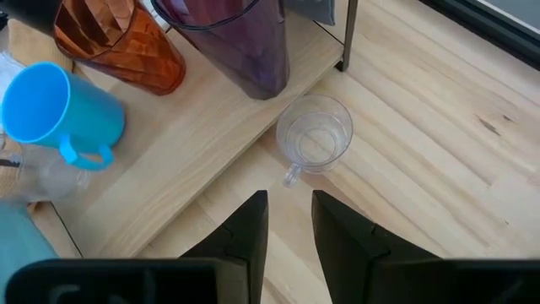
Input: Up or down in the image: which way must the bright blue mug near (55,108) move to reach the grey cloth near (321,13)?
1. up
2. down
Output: 1.
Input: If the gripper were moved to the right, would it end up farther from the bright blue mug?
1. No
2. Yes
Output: 2.
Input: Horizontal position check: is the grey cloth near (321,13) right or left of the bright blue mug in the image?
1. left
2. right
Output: 2.
